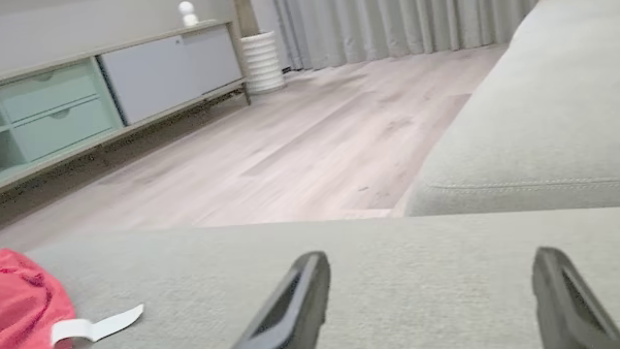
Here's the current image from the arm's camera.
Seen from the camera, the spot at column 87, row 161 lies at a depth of 9.2ft.
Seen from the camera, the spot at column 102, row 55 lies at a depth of 7.9ft.
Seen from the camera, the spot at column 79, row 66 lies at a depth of 7.7ft.
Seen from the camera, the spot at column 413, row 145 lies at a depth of 5.9ft.
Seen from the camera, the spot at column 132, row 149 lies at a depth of 9.3ft.
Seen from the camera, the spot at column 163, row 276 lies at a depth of 1.5ft.
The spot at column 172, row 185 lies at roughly 6.8ft from the camera.
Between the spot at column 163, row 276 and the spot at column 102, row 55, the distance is 7.1ft.
